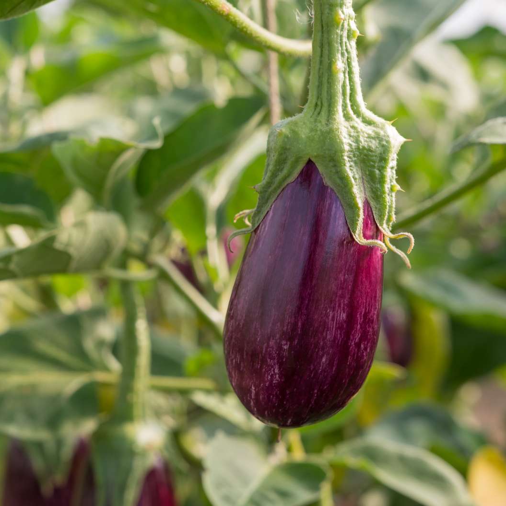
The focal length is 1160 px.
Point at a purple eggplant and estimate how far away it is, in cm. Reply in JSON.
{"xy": [304, 308], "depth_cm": 49.7}
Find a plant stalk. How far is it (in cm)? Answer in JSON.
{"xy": [133, 357], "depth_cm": 70.9}
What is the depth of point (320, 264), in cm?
49.7
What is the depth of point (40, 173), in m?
0.728
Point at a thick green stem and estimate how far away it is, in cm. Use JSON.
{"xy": [466, 186], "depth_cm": 63.5}
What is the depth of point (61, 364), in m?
0.806
